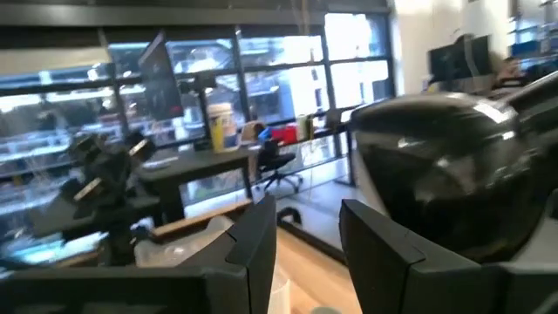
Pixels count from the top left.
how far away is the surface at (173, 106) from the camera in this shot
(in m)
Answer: 1.144 meters
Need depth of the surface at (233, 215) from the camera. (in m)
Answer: 0.868 meters
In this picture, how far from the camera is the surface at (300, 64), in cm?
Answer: 412.3 centimeters
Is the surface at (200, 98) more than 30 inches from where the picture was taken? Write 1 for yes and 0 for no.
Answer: 1
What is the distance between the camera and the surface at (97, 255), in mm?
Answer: 709 millimeters
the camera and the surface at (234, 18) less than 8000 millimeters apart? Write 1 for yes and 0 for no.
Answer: 1
